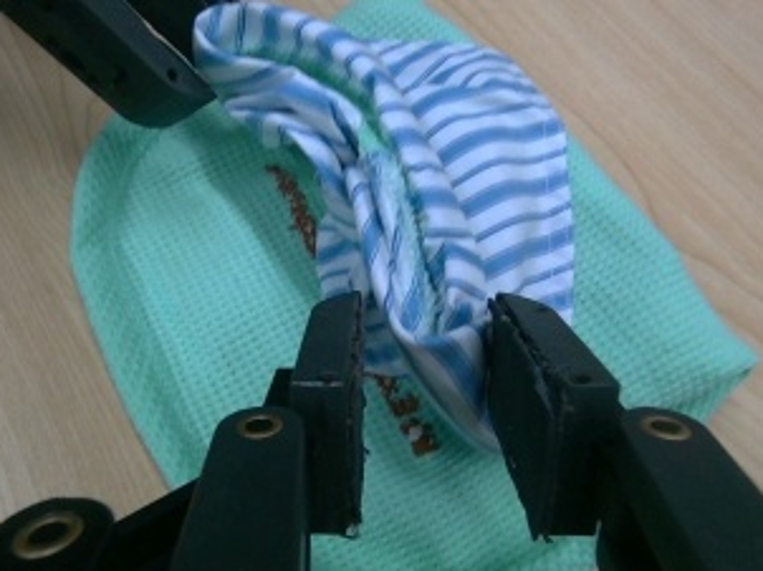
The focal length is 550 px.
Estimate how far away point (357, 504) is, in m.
0.078
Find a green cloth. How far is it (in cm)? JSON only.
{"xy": [193, 266], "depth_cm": 15.5}
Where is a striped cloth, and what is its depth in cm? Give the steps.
Pixel: (423, 127)
Edge pixels: (320, 245), (554, 114)
Span in pixels = sqrt((554 - 320)^2 + (245 - 114)^2) = 268 px
Actual span ≈ 7.3 cm
Distance from the camera = focal length * actual span / span in pixels = 550 * 7.3 / 268 = 15.0 cm
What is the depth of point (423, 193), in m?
0.114
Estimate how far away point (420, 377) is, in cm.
10.6
